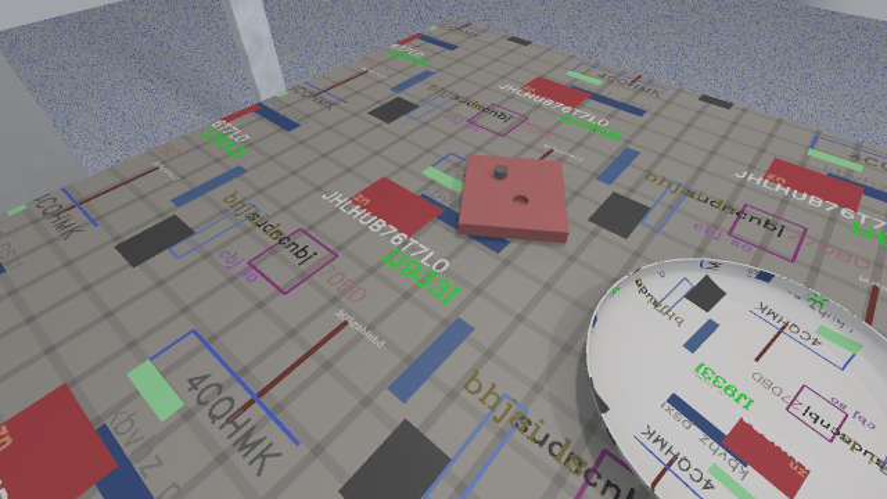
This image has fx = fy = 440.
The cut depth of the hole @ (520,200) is 0.2 in.
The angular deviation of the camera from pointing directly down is 43°.
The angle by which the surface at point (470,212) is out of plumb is 90°.
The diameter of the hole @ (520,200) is 0.5 in.
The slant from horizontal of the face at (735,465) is 0°.
